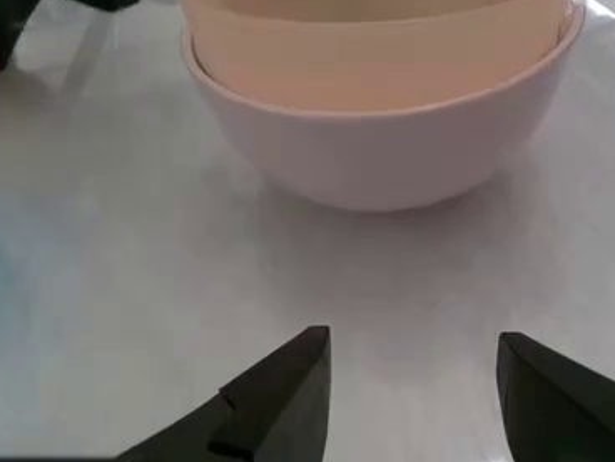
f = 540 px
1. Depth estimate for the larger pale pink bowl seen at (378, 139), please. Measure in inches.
8.2 in
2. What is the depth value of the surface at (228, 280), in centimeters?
27.0 cm
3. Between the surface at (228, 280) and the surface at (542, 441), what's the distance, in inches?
8.1 in
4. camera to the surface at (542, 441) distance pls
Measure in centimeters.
7.9 cm
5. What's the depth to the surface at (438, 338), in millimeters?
223 mm
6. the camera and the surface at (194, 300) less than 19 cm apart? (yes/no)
no
